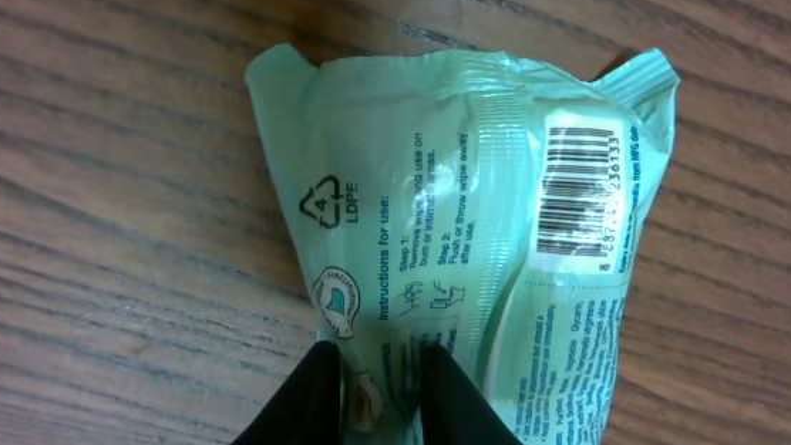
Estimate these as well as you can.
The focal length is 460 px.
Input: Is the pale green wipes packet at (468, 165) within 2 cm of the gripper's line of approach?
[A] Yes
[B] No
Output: [B]
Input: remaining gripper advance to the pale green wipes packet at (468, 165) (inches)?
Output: 0.2 in.
